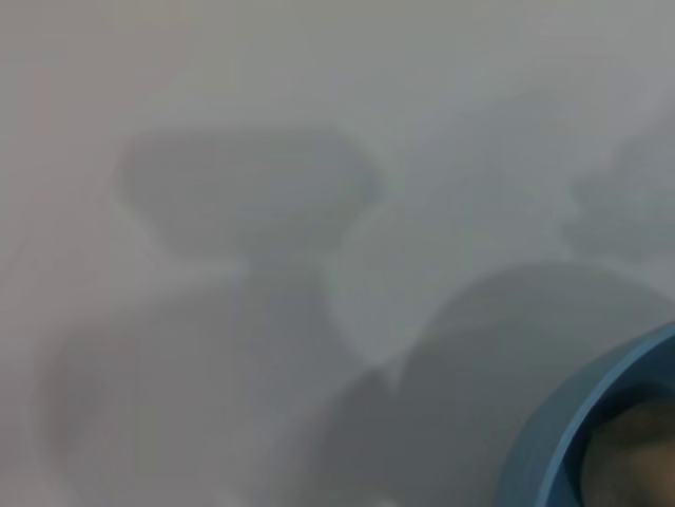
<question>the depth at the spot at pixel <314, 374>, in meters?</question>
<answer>Approx. 0.26 metres</answer>
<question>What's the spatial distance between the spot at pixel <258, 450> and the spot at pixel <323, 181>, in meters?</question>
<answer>Approx. 0.12 metres</answer>
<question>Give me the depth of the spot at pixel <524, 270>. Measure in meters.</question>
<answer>Approx. 0.27 metres</answer>
